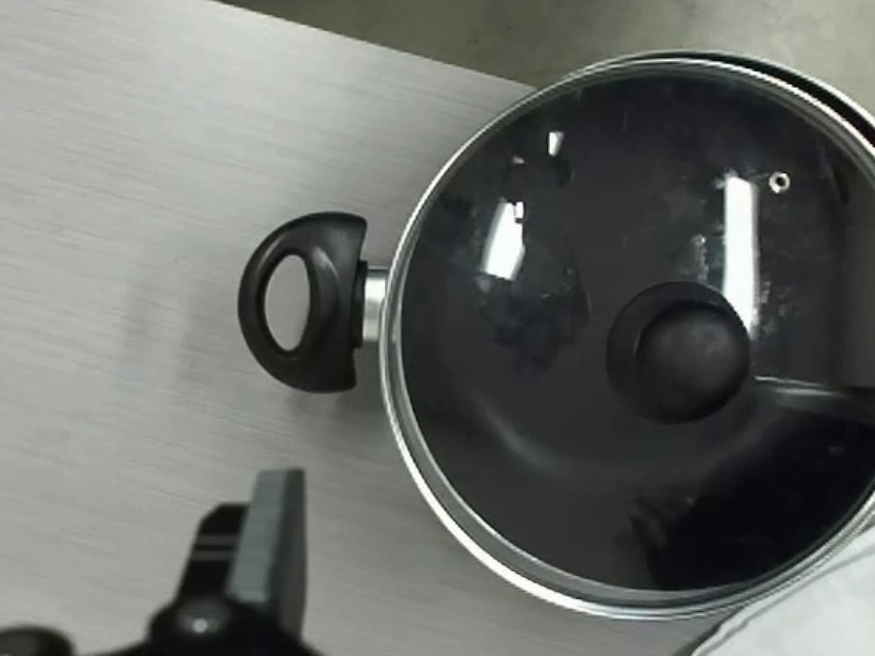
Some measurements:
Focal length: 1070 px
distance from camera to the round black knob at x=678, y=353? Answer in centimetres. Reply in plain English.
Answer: From the lens, the round black knob at x=678, y=353 is about 42.3 cm away.
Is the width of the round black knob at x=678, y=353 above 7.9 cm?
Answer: no
